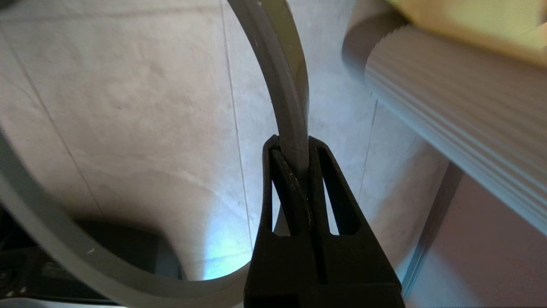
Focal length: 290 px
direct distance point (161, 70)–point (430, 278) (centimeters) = 102
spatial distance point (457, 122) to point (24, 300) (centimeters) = 55
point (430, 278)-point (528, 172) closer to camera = point (528, 172)
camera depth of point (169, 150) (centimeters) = 57
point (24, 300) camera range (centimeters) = 36
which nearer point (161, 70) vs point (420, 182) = point (161, 70)
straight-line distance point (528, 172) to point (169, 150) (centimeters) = 53
